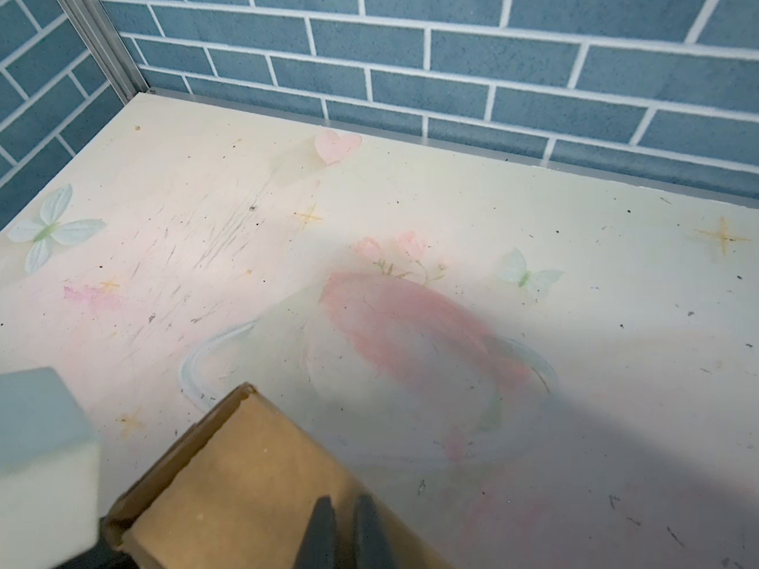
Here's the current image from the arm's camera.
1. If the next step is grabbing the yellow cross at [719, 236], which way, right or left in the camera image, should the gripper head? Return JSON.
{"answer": "right"}
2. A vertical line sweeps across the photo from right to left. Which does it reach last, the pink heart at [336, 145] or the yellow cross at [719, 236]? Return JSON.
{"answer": "the pink heart"}
